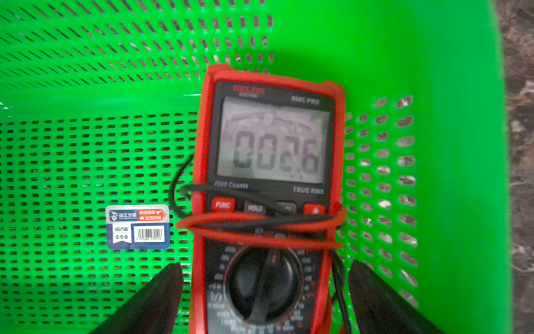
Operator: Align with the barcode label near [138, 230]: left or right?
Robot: The answer is left.
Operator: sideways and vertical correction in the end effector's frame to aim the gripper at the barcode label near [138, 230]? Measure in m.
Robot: Move the gripper 0.107 m to the left and 0.026 m down.
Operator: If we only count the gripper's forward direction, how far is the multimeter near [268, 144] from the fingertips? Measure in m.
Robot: About 0.023 m, forward only.
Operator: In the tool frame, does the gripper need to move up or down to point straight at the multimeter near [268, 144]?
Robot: To aim directly at the multimeter near [268, 144], the end effector must shift, in its own frame, up.
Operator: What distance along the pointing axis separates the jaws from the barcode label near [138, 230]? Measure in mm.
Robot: Roughly 54 mm ahead of the tips.
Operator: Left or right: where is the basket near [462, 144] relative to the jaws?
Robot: Easy: right.
